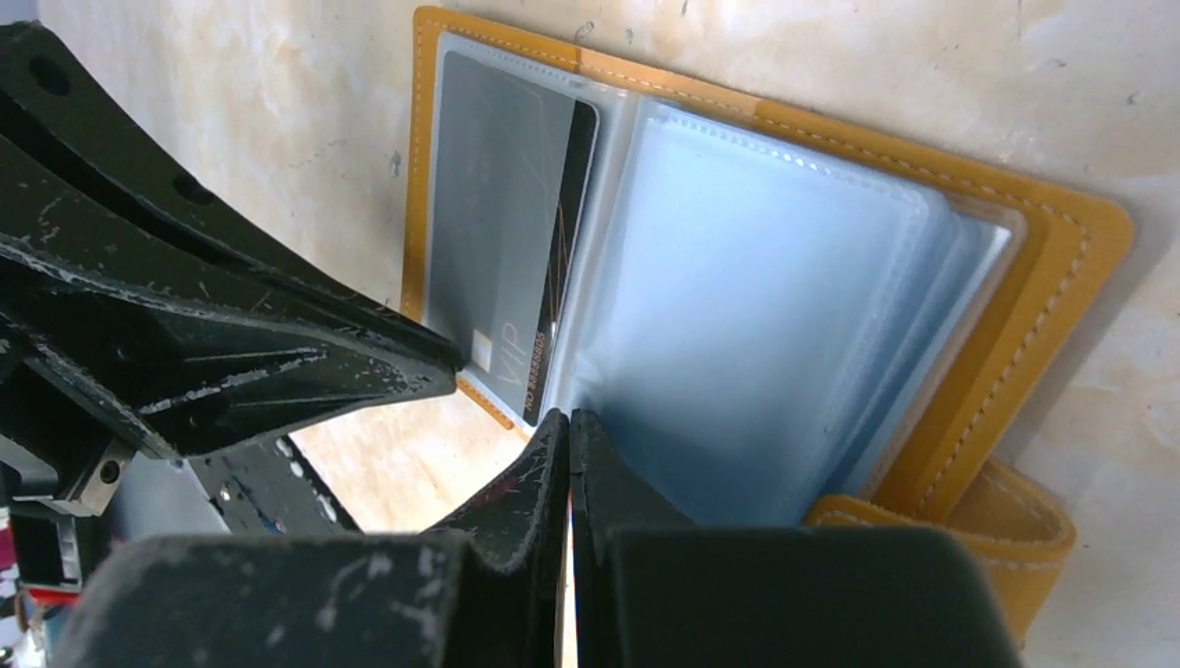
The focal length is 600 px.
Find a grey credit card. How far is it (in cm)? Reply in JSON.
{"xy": [518, 131], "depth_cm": 14.3}
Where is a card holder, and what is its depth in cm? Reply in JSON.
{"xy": [985, 279], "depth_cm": 9.0}
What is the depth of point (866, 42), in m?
0.10
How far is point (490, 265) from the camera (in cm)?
16.0
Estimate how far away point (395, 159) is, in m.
0.19
